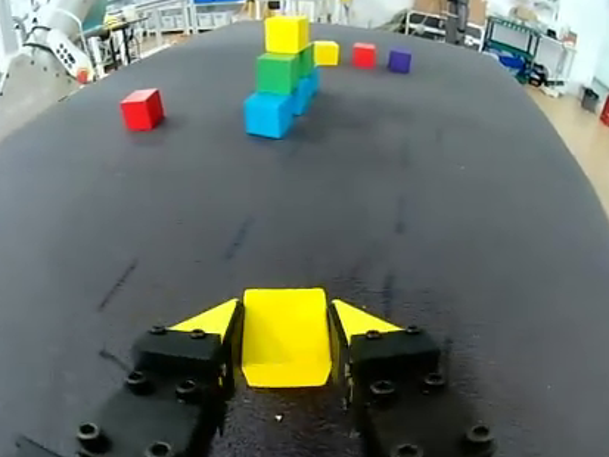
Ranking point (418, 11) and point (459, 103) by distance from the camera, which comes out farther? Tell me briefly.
The farther one is point (418, 11).
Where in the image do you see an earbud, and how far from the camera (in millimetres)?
I don't see an earbud.
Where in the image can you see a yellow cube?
(283, 335)
